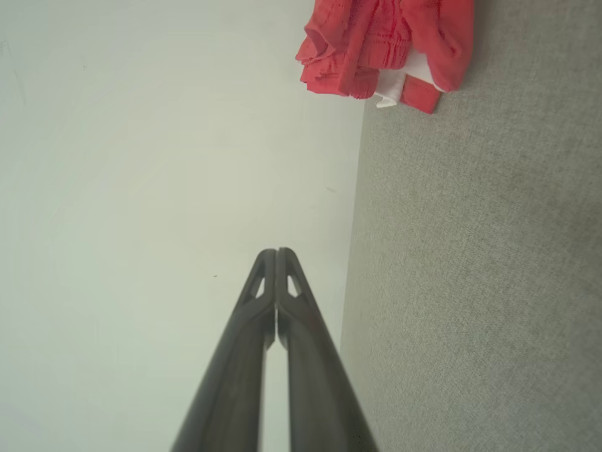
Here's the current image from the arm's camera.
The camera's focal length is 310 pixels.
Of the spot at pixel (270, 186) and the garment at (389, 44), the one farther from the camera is the spot at pixel (270, 186).
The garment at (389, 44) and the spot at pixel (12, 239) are 24.6 inches apart.
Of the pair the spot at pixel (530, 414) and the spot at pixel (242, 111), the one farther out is the spot at pixel (242, 111).
